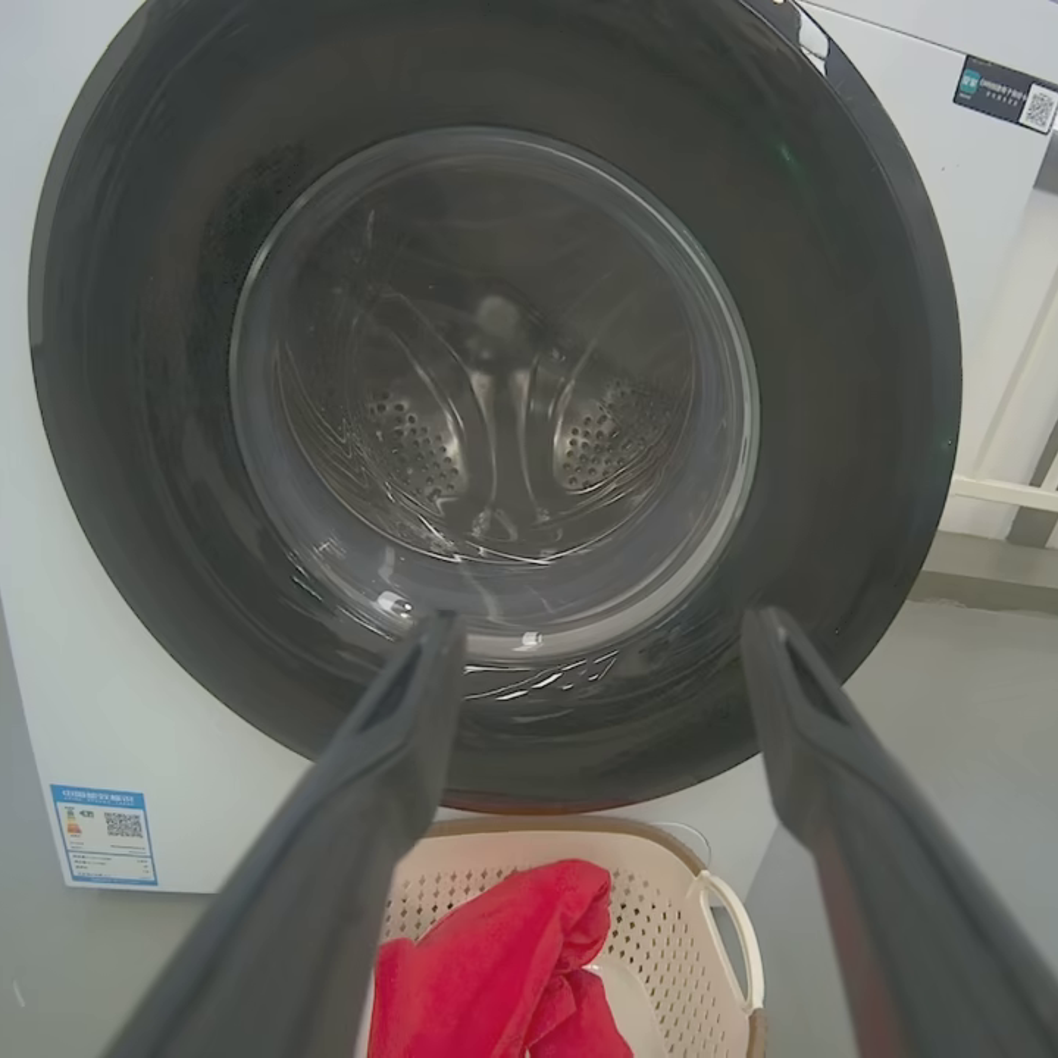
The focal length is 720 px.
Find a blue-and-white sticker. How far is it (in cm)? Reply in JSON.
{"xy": [96, 813], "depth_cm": 55.2}
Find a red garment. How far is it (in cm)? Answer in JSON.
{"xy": [488, 989], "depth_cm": 48.3}
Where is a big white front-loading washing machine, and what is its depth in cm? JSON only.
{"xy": [462, 288], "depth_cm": 43.8}
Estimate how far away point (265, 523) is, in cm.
45.7
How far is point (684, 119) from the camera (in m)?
0.354
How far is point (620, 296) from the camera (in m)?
0.434
